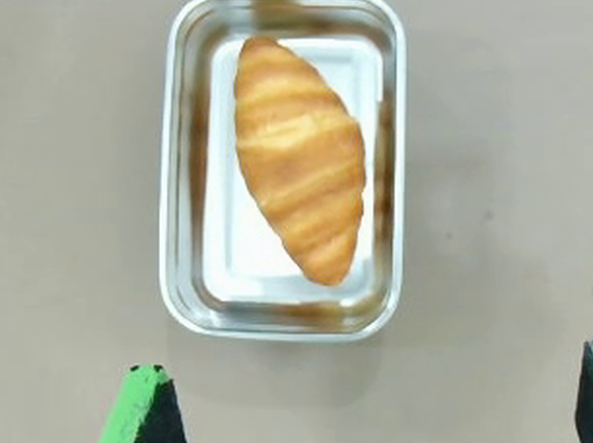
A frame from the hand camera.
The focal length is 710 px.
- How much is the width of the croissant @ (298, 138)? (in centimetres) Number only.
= 6.7
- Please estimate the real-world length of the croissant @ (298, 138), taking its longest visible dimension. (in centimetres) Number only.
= 12.4
